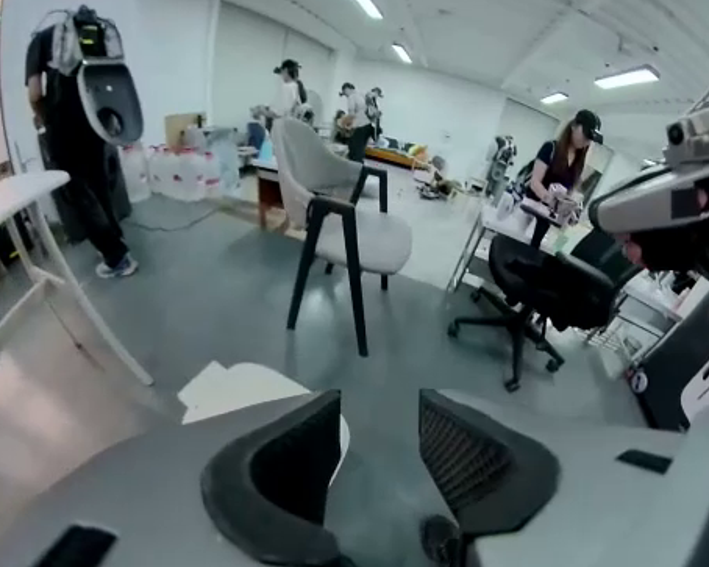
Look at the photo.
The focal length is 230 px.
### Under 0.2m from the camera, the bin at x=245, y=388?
nope

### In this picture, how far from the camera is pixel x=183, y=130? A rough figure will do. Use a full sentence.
From the look of it, pixel x=183, y=130 is 2.2m from the camera.

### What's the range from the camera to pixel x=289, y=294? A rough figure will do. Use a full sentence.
The range from the camera to pixel x=289, y=294 is 1.2m.

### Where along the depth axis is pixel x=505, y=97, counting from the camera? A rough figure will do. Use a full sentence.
The depth of pixel x=505, y=97 is 3.9m.

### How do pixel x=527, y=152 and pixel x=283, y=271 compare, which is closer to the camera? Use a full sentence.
Comparing pixel x=527, y=152 and pixel x=283, y=271, the smaller distance from the camera belongs to pixel x=283, y=271.

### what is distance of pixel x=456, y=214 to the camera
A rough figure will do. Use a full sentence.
The depth of pixel x=456, y=214 is 3.5m.

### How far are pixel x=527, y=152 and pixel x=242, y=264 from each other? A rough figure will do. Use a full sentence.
Pixel x=527, y=152 and pixel x=242, y=264 sit about 6.4m from each other.

